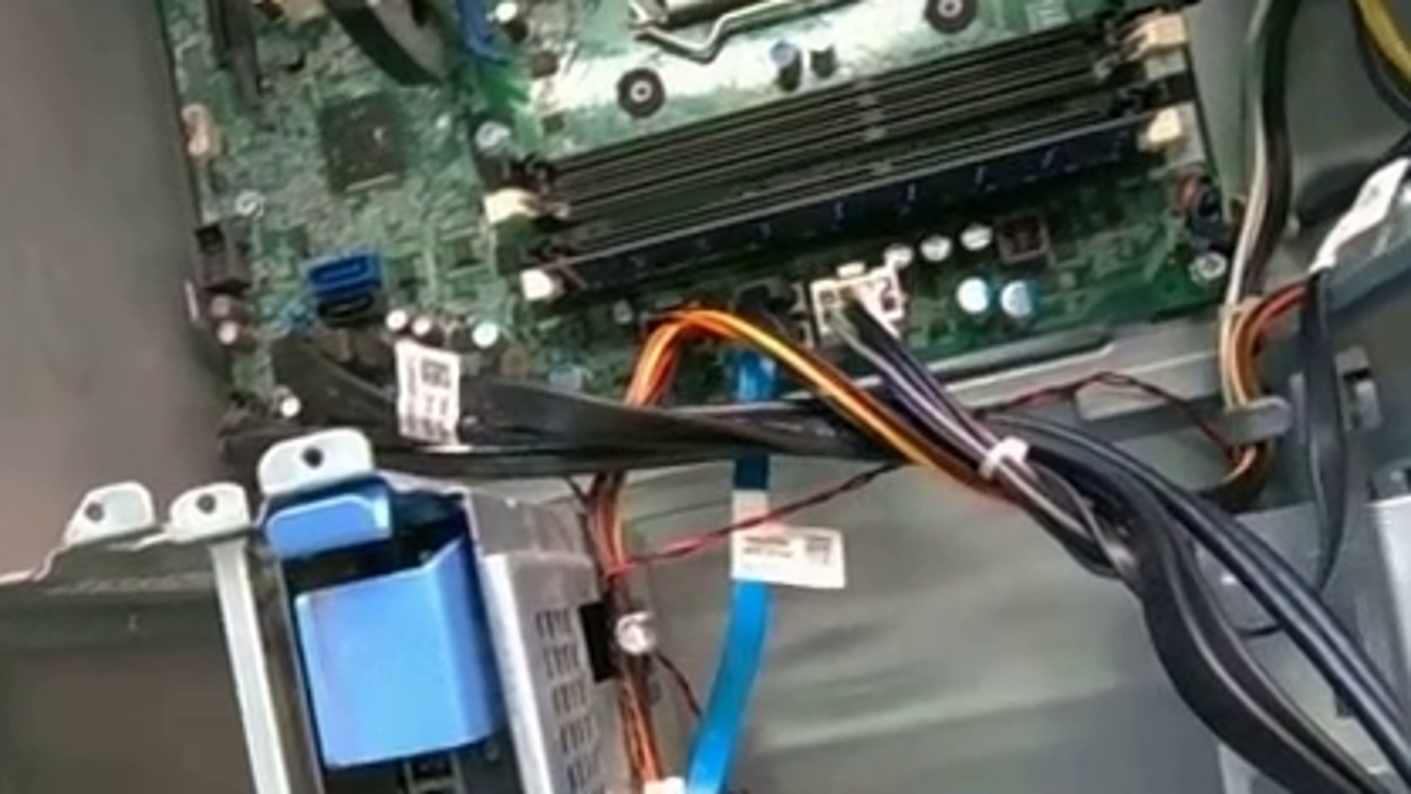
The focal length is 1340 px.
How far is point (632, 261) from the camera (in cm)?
30.6
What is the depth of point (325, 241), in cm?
34.3
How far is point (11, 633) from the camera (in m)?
0.246
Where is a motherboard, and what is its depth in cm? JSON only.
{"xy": [551, 55], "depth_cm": 32.9}
